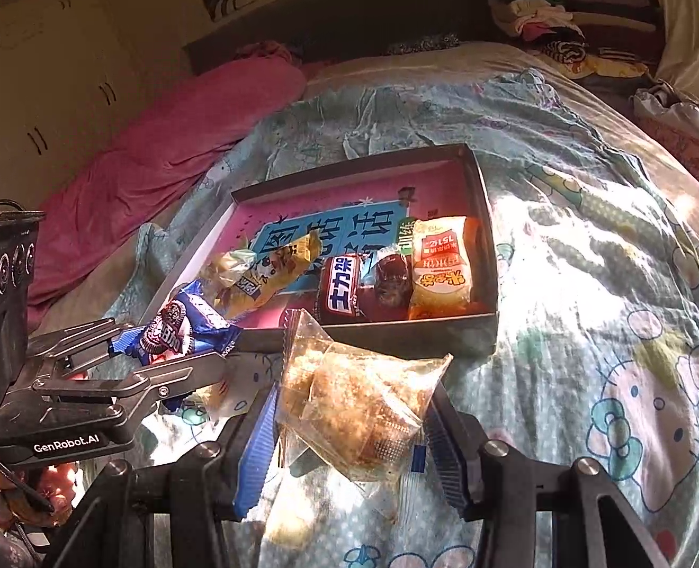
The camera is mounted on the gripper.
Query: Where along the depth axis is the pink blanket seen at 171,144, counting from the camera? Reply in plain English.
Result: The pink blanket seen at 171,144 lies at roughly 65.6 cm from the camera.
Query: Give the range difference of pixel 388,172 relative to the brown cake seen at 362,402. Reply in plain English.
Result: How much farther pixel 388,172 is than the brown cake seen at 362,402 from the camera: 24.6 cm.
Query: What distance separates the box seen at 358,165 from the camera? Reply in plain English.
Result: The depth of the box seen at 358,165 is 35.1 cm.
Query: What's the depth to pixel 249,351? Reply in plain English.
Result: Pixel 249,351 is at a depth of 22.7 cm.
